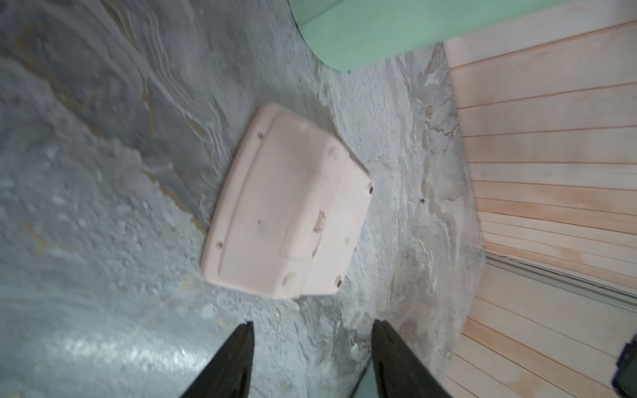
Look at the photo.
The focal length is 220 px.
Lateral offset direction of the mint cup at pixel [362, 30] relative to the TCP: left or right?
right
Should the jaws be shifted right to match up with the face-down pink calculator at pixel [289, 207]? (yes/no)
no
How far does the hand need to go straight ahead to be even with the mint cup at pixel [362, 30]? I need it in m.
0.101m
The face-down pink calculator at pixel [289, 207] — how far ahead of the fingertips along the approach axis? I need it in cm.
6.8cm
